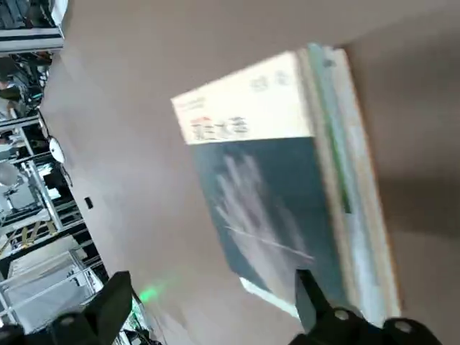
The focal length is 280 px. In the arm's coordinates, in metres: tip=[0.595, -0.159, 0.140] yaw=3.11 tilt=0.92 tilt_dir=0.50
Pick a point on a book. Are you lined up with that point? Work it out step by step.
Book: pixel (264, 136)
Where the gripper would land if it went straight down: (300, 211)
Offset right in the image ≈ -0.037 m
Offset up in the image ≈ 0.047 m
Image right, in the arm's axes = (cos(yaw), sin(yaw)) = (cos(3.11), sin(3.11)) = (-1.000, 0.032)
Image up, in the arm's axes = (-sin(yaw), cos(yaw)) = (-0.032, -1.000)
Move = offset right × image right + offset up × image up = -0.037 × (-1.000, 0.032) + 0.047 × (-0.032, -1.000) = (0.035, -0.048) m
New position = tip + move = (0.595, -0.159) + (0.035, -0.048) = (0.630, -0.207) m
Distance to move = √(0.035² + (-0.048)²) = 0.059 m
Lined up (within 0.02 m)? 0.059 ≥ 0.02, so no
